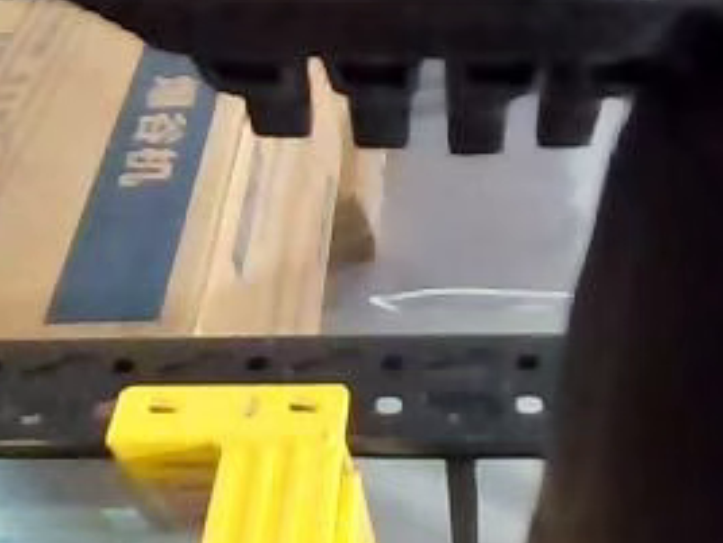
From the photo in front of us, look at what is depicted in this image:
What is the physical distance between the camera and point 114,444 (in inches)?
14.18

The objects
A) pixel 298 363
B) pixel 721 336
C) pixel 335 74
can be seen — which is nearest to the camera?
pixel 721 336

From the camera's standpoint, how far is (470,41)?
0.065m

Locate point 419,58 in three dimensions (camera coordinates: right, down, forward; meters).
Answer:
(0.005, -0.019, 0.071)

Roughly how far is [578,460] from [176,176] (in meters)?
0.562

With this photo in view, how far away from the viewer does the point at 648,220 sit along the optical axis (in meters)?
0.058

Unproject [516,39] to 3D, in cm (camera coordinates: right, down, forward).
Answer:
(1.2, -1.8, 6.2)

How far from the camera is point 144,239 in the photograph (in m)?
0.572

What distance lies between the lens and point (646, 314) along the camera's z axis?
59 mm

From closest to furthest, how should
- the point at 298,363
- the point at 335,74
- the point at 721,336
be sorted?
the point at 721,336 < the point at 335,74 < the point at 298,363

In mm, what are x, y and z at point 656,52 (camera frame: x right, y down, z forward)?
(22, -16, 58)

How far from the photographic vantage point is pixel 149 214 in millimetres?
583

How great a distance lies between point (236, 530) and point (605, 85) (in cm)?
28.9

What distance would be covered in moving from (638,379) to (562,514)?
0.053ft

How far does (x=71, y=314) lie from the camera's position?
1.786 feet

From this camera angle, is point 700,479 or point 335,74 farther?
point 335,74

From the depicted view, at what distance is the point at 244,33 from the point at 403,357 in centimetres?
30.3

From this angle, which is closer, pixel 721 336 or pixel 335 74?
pixel 721 336

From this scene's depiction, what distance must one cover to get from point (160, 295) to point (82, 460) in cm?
18.7

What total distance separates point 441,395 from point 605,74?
29.1 centimetres

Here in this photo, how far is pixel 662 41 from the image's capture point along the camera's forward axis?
0.057 m

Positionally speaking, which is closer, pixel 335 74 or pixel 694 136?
pixel 694 136

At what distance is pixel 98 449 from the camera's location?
1.191ft
